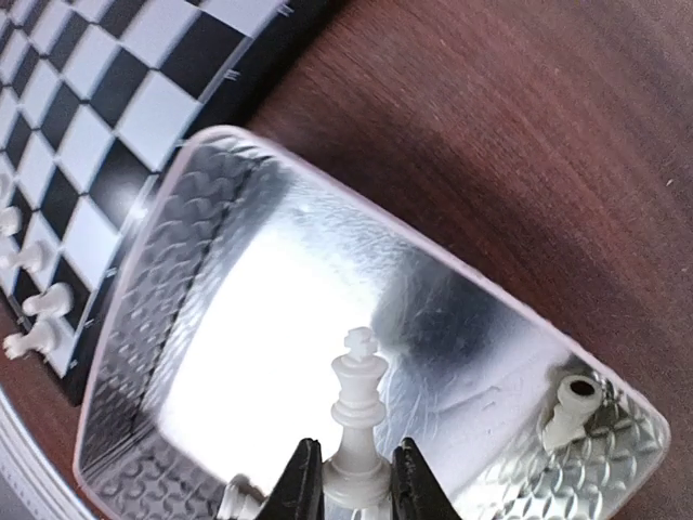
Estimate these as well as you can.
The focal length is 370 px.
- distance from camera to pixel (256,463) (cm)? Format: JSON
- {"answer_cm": 14.7}
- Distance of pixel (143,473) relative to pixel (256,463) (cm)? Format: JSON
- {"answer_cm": 6.3}
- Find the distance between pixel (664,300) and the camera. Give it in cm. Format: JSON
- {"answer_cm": 11.5}
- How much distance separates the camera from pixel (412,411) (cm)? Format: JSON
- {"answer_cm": 13.3}
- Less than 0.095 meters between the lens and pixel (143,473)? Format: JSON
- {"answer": false}
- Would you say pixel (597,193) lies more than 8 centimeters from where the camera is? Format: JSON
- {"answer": true}
